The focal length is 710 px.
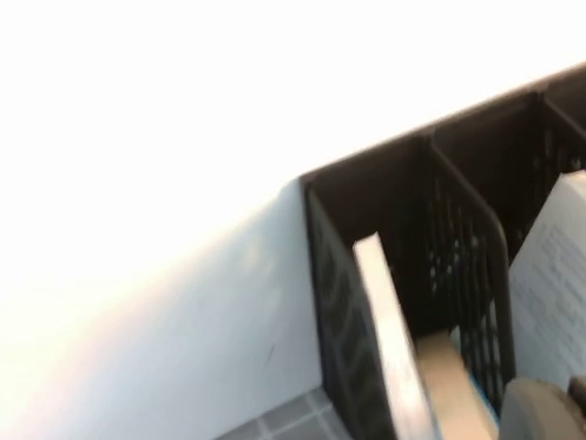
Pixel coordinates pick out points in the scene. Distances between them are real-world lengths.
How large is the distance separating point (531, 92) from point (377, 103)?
5.04 inches

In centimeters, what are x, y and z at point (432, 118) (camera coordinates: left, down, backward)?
(-9.1, -6.6, -47.4)

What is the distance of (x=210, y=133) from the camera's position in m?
0.391

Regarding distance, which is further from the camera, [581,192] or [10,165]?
[581,192]

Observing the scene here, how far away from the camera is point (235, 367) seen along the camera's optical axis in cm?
57.5

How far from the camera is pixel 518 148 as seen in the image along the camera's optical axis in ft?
1.728

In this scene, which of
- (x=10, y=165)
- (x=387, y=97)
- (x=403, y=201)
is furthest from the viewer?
(x=403, y=201)

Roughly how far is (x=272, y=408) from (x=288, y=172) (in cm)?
29.7

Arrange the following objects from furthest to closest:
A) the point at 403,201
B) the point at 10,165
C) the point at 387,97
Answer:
the point at 403,201
the point at 387,97
the point at 10,165

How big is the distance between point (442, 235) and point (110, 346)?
0.242m

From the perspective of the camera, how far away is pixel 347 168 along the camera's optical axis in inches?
18.02

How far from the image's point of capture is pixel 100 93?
13.46 inches

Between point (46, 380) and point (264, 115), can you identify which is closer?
point (264, 115)

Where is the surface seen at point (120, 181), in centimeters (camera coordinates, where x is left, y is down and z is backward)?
(9.3, -2.1, -38.3)

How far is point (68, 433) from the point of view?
52.2 cm

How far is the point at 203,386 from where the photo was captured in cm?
57.1

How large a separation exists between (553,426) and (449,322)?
1.556ft

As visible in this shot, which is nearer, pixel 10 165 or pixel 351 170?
pixel 10 165

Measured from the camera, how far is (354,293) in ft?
1.430

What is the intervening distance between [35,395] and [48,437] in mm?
55

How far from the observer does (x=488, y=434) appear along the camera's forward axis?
14.14 inches

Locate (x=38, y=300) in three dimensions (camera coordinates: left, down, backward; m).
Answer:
(0.149, 0.047, -0.414)

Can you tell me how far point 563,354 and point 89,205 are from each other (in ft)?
1.145
